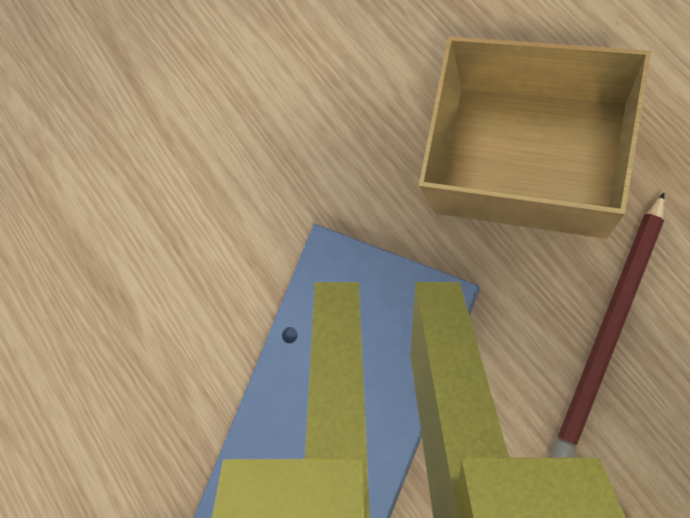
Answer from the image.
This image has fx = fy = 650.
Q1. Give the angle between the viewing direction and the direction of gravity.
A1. 17 deg

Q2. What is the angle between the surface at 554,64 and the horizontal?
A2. 90 deg

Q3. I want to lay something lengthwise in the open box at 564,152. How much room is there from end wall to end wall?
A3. 76 millimetres

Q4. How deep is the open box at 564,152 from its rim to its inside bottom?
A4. 50 millimetres

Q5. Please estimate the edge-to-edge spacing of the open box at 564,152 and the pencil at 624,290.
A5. 10 millimetres

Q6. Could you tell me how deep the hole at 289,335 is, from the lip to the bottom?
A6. 6 millimetres

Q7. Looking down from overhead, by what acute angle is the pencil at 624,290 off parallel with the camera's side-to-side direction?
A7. 67 deg

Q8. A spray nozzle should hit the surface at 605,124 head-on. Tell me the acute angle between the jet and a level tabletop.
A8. 90 deg

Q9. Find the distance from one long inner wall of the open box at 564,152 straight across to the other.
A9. 62 millimetres

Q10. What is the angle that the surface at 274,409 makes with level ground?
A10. 0 deg

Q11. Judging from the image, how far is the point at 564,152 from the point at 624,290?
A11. 69 millimetres

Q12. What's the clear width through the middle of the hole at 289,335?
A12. 8 millimetres

